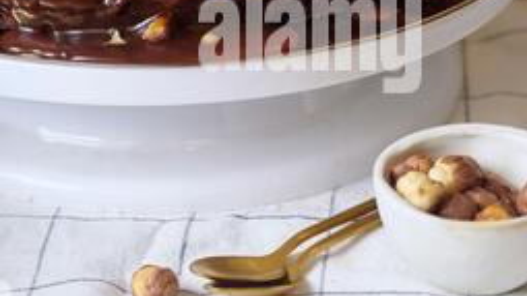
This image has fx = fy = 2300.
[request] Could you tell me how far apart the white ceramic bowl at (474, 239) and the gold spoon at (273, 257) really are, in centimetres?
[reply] 8.5cm.
